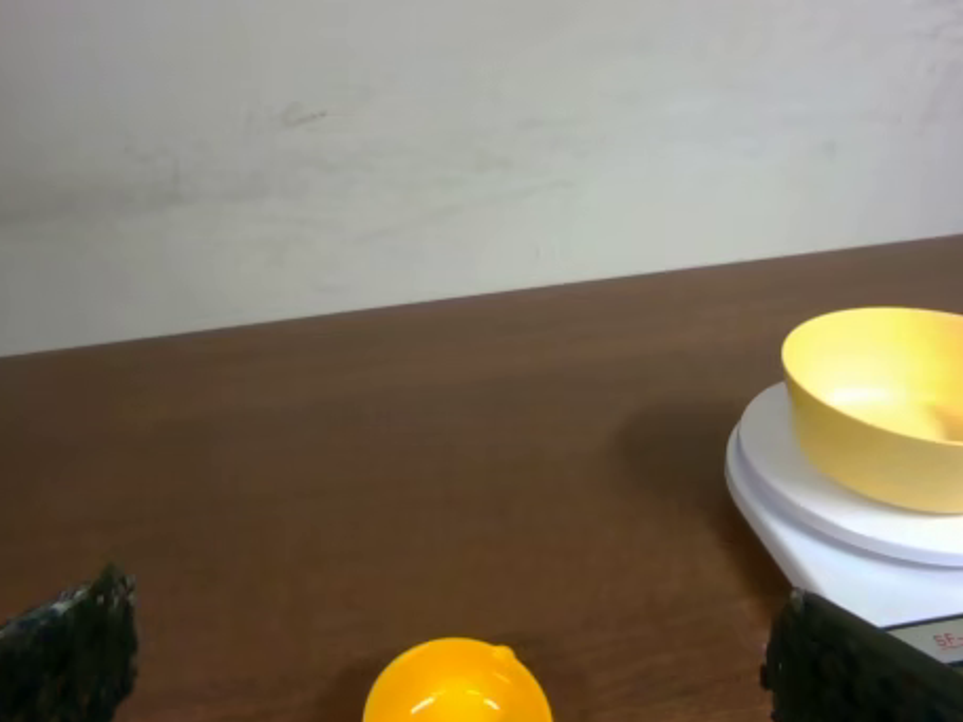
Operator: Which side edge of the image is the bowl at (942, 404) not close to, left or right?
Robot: Left
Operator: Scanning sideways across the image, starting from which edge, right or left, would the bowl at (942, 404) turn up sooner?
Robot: Right
